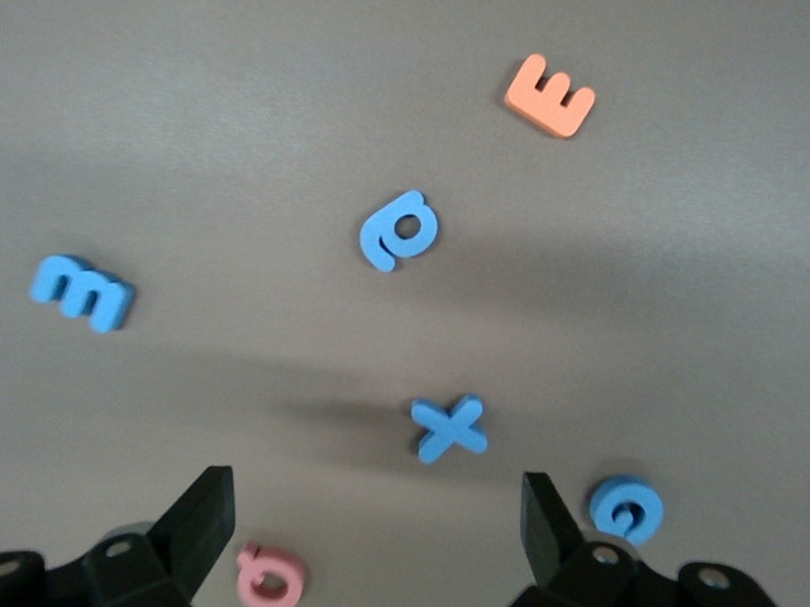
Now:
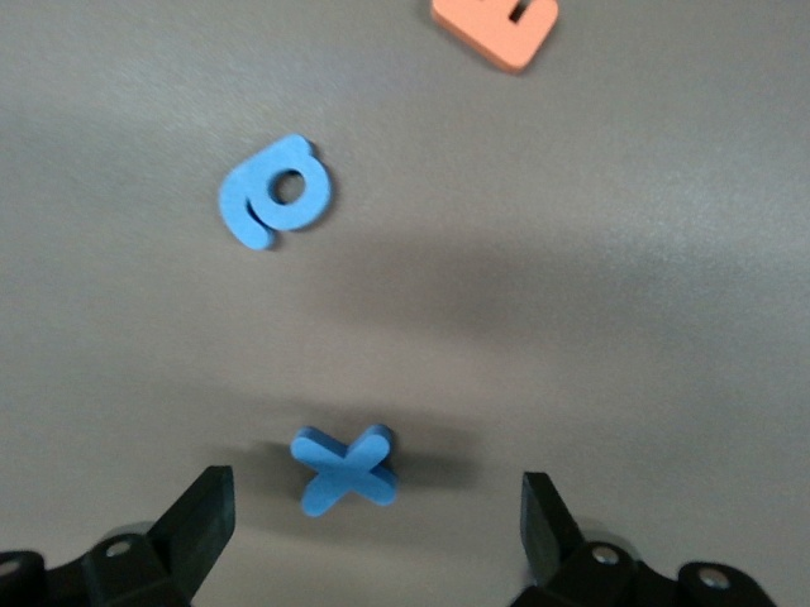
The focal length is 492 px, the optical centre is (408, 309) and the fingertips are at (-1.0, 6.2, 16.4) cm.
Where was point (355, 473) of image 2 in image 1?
[457, 430]
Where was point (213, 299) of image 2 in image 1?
[353, 308]
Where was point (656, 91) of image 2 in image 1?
[665, 145]
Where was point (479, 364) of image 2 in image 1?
[545, 345]
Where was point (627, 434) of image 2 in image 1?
[654, 393]
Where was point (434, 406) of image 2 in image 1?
[514, 376]
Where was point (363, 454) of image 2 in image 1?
[463, 415]
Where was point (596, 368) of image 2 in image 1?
[630, 344]
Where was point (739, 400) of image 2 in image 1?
[738, 364]
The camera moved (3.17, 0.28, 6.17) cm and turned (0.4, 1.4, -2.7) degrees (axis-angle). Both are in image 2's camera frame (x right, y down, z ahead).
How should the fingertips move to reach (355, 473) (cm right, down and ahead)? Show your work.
Match in image 1: (457, 430)
Lens distortion: small
Corrected for the turn = (457, 430) rotated by (-0.4, -1.4, 2.7) degrees = (439, 435)
Disparity in x = 439 − 355 = 84 px
Pixels from centre = 439 − 408 = 31 px
Depth = (focal length × move right − pixels from centre × move ahead) ÷ disparity = (492 × 3.17 − 31 × 6.17) ÷ 84 = (1559.64 − 191.27) ÷ 84 = 1368.37 ÷ 84 = 16.3 cm
Right of the camera = (x − centre x) × depth ÷ focal length = (355 − 408) × 16.3 ÷ 492 = -1.8 cm
Down from the camera = (y − centre y) × depth ÷ focal length = (473 − 309) × 16.3 ÷ 492 = 5.4 cm
From the fingertips = (right, down, depth) − fingertips = (-1.8, 5.4, 16.3) − (-1.0, 6.2, 16.4) = (-0.8, -0.8, -0.1) cm
Between the fingers? yes
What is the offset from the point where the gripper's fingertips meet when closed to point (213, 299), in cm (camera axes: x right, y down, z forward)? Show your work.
Match in image 1: (353, 308)
Lens distortion: small
Corrected for the turn = (353, 308) rotated by (-0.4, -1.4, 2.7) degrees = (341, 309)
Disparity in x = 341 − 213 = 128 px
Pixels from centre = 341 − 408 = -67 px
Depth = (focal length × move right − pixels from centre × move ahead) ÷ disparity = (492 × 3.17 − (-67) × 6.17) ÷ 128 = (1559.64 − (-413.39)) ÷ 128 = 1973.03 ÷ 128 = 15.4 cm
Right of the camera = (x − centre x) × depth ÷ focal length = (213 − 408) × 15.4 ÷ 492 = -6.1 cm
Down from the camera = (y − centre y) × depth ÷ focal length = (299 − 309) × 15.4 ÷ 492 = -0.3 cm
From the fingertips = (right, down, depth) − fingertips = (-6.1, -0.3, 15.4) − (-1.0, 6.2, 16.4) = (-5.1, -6.5, -1.0) cm
Between the fingers? no
